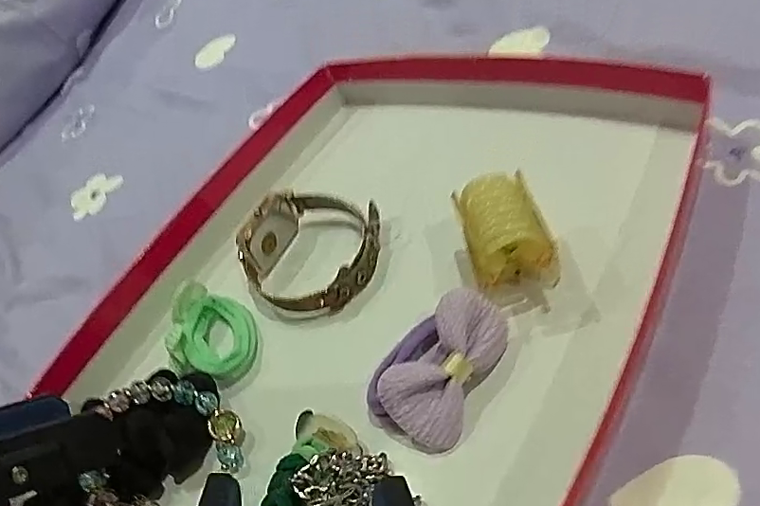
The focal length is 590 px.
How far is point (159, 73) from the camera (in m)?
0.45
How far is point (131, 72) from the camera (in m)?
0.48
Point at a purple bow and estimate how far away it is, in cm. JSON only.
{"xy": [449, 351], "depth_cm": 17.5}
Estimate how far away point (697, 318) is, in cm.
15.2
